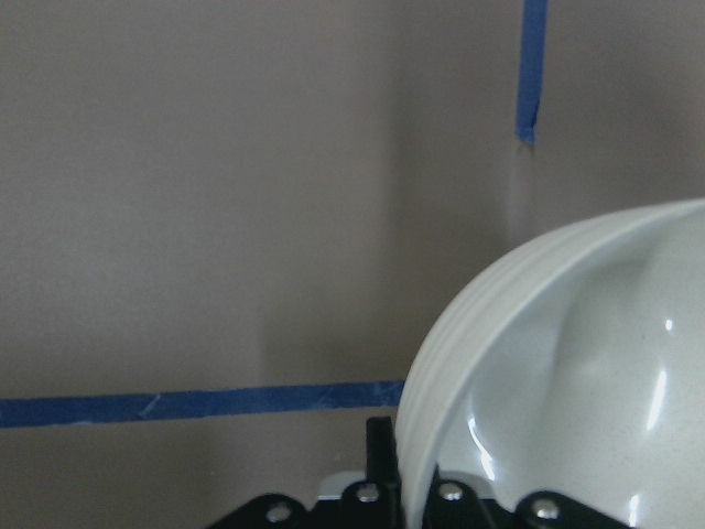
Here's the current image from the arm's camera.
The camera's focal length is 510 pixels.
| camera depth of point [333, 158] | 18.3 centimetres |
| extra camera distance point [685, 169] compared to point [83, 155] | 4.7 centimetres |
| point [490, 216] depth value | 19.8 centimetres |
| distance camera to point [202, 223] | 17.6 centimetres |
